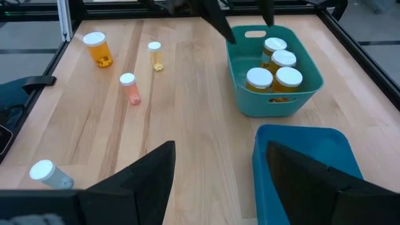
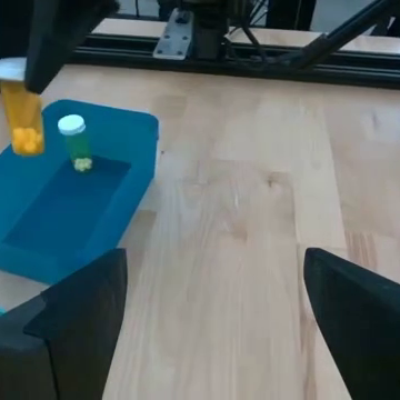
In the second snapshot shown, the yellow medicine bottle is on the left.
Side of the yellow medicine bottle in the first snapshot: right.
